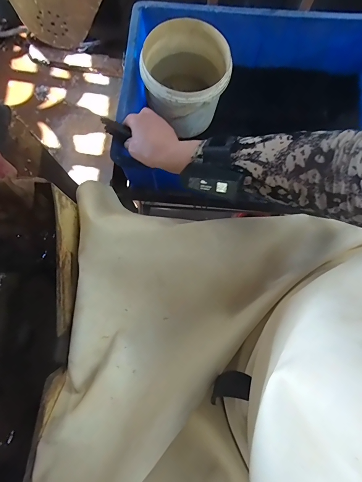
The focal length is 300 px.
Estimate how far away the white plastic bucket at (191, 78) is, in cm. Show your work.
Opposite edges: (186, 17), (186, 138)
Physical span ≈ 23.9 cm
Apparent span = 138 - 17 = 121 px
Distance = focal length · physical span / apparent span = 300 · 23.9 / 121 = 59.3 cm
